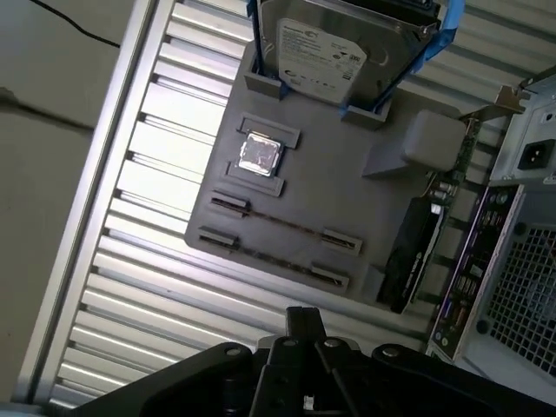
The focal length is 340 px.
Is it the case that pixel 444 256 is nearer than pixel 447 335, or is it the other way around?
pixel 447 335

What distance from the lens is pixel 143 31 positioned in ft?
1.075

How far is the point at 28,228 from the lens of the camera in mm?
1139

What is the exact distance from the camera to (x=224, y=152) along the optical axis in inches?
12.69

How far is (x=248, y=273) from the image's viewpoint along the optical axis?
0.337 m

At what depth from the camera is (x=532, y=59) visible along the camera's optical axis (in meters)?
0.327

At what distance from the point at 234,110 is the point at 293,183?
3.45 inches

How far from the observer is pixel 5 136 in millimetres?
1119

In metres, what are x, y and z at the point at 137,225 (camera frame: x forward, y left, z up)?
(0.336, 0.138, -0.013)

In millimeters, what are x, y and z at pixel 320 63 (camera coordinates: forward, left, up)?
(244, -30, 106)

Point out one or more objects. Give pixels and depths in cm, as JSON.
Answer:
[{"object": "ram", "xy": [287, 226], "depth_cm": 32.7}, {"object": "grey holder", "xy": [330, 182], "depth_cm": 32.5}, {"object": "green expansion card", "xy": [417, 244], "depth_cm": 25.7}, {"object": "square processor chip", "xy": [261, 155], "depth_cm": 31.4}]

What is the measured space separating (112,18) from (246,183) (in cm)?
110.7

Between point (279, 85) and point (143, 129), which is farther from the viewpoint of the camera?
point (143, 129)

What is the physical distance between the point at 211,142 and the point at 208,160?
0.019m

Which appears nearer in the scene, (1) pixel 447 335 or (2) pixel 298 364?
(2) pixel 298 364

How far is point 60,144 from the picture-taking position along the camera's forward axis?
1.119 m

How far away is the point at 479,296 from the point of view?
0.922ft

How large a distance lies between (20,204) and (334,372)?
136.4cm
